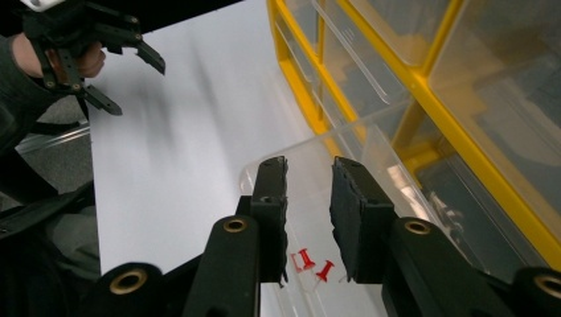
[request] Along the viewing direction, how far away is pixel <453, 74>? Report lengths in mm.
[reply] 125 millimetres
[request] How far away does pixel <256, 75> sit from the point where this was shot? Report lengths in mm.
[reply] 455 millimetres
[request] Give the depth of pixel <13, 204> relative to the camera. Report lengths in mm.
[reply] 1115 millimetres
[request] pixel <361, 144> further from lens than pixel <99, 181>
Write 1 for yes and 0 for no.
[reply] 0
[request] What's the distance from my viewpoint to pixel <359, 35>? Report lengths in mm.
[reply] 181 millimetres
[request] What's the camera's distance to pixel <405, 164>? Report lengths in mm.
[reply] 224 millimetres
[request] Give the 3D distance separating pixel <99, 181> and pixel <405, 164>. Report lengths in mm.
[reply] 382 millimetres
